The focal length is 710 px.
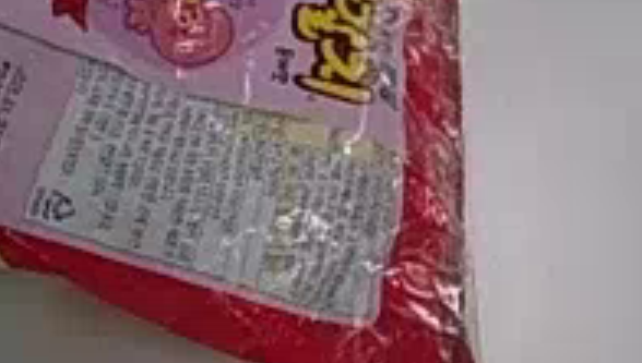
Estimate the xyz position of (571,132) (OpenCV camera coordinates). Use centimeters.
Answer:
(11.2, -2.2, 33.9)

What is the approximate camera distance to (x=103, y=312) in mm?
205

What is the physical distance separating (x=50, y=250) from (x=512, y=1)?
0.291m

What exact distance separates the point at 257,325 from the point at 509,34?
23.6 centimetres

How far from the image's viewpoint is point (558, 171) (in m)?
0.318

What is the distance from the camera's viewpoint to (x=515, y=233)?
11.27 inches

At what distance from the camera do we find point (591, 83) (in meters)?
0.369

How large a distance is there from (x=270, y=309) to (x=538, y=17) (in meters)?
0.261

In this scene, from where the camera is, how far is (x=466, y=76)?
1.109 ft

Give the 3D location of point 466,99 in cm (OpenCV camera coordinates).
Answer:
(6.4, -3.6, 32.8)

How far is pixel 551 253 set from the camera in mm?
286

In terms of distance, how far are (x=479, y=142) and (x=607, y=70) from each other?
0.363ft

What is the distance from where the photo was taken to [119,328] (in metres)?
0.204

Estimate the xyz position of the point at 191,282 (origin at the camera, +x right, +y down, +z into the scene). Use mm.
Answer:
(-36, 28, 195)

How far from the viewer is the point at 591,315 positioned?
27.3 centimetres

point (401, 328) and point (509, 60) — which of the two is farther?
point (509, 60)

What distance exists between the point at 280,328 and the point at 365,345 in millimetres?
24

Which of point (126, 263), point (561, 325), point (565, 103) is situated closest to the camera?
point (126, 263)

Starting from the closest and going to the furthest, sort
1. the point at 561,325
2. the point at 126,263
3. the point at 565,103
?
the point at 126,263
the point at 561,325
the point at 565,103

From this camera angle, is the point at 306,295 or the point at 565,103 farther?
the point at 565,103

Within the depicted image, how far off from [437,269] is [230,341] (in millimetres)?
67

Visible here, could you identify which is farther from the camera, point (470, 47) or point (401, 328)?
point (470, 47)

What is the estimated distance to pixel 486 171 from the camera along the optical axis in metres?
0.302
